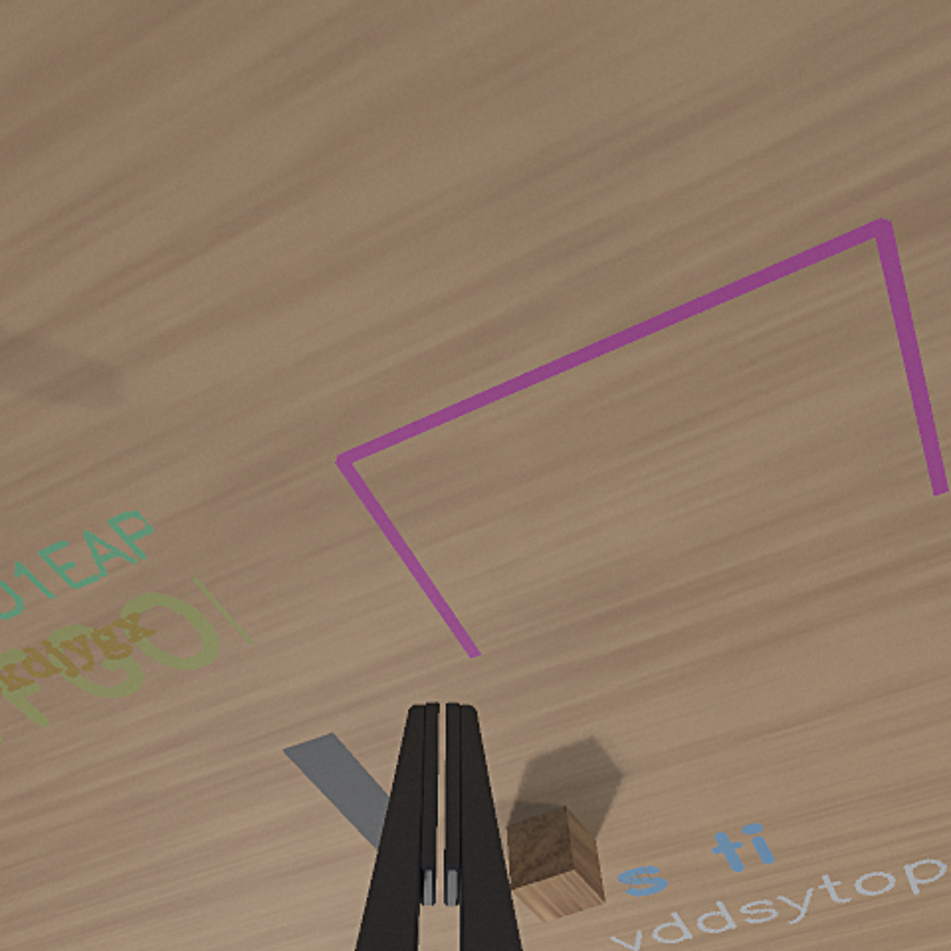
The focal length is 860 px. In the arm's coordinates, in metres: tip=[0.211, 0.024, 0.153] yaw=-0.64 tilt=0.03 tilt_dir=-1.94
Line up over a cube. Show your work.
Cube: pixel (553, 864)
Going straight down, the gripper lands at: (443, 480)
Error right in the image ≈ 0.031 m
Error up in the image ≈ -0.118 m
Image right, in the arm's axes = (cos(yaw), sin(yaw)) = (cos(-0.64), sin(-0.64)) = (0.802, -0.597)
Image up, in the arm's axes = (-sin(yaw), cos(yaw)) = (0.597, 0.802)
Move = error right × image right + error up × image up = 0.031 × (0.802, -0.597) + (-0.118) × (0.597, 0.802) = (-0.046, -0.113) m
Target = tip + move = (0.211, 0.024) + (-0.046, -0.113) = (0.165, -0.089) m
Length of the move = √((-0.046)² + (-0.113)²) = 0.122 m
Lined up to begin with (within 0.02 m)? 0.122 ≥ 0.02, so no
